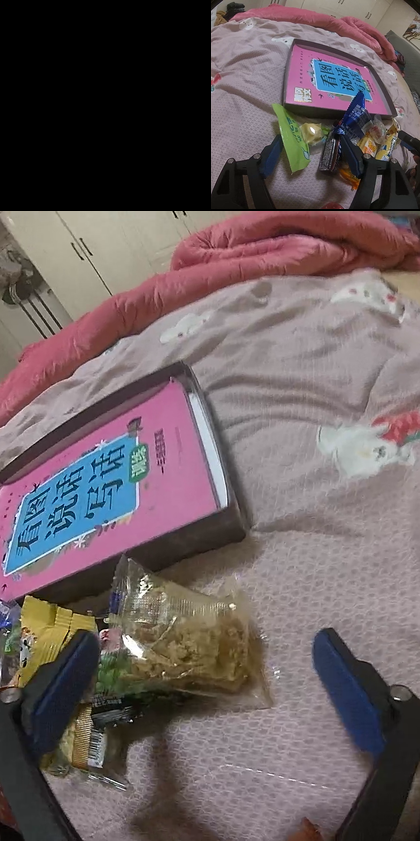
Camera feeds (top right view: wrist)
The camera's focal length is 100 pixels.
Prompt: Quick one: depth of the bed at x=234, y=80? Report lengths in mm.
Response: about 136 mm

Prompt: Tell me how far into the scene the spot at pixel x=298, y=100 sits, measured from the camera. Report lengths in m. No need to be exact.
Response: about 0.16 m

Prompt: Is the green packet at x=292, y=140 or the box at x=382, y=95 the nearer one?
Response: the green packet

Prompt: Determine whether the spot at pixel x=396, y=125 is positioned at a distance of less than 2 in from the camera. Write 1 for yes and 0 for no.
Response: 0

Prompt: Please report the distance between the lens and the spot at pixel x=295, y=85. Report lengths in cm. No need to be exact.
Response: about 18 cm

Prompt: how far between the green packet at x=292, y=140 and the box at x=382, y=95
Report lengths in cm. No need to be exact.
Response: about 32 cm

